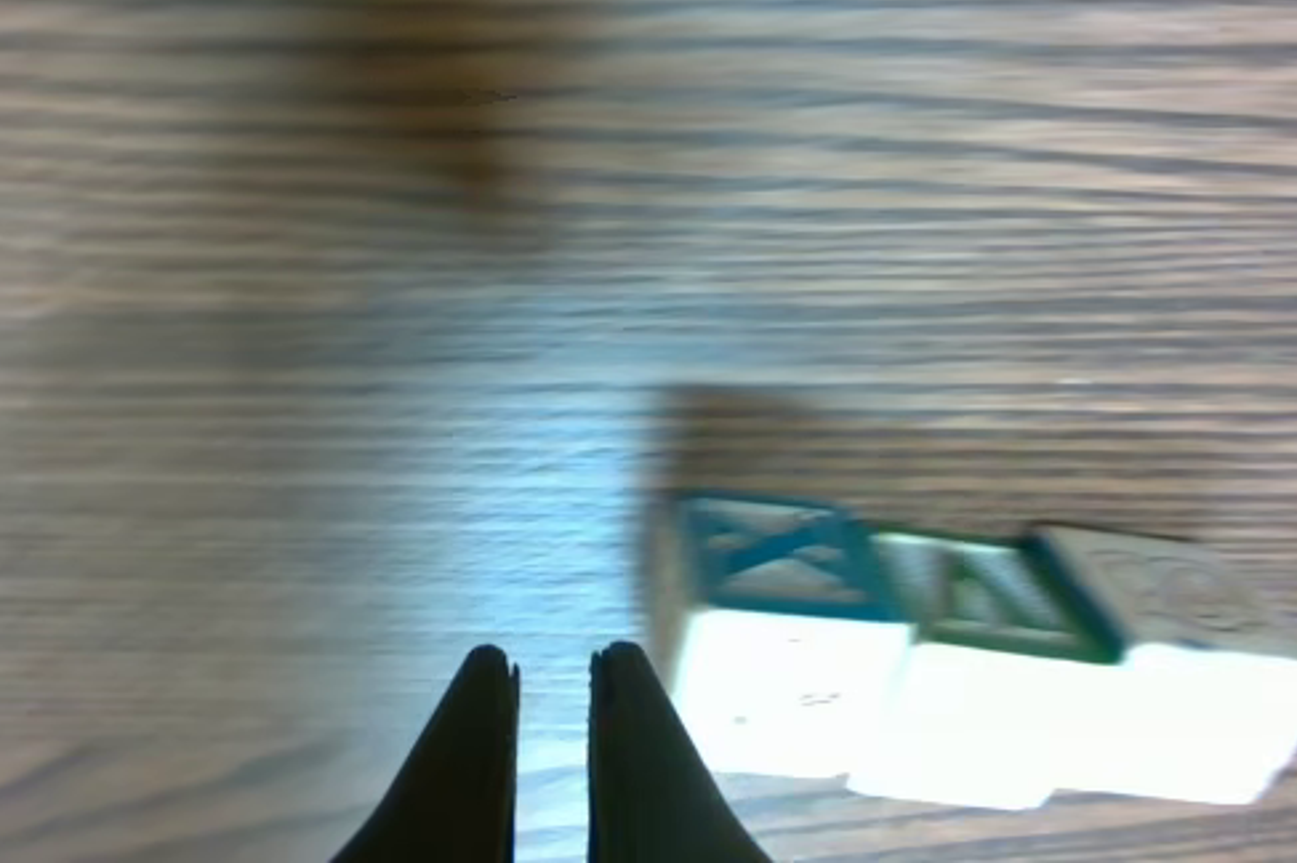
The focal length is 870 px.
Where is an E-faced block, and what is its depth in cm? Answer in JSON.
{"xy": [784, 635], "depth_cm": 11.8}
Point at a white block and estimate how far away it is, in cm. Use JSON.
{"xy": [1226, 688], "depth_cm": 12.1}
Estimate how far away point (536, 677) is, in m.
0.161
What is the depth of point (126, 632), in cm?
15.8
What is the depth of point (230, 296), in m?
0.128
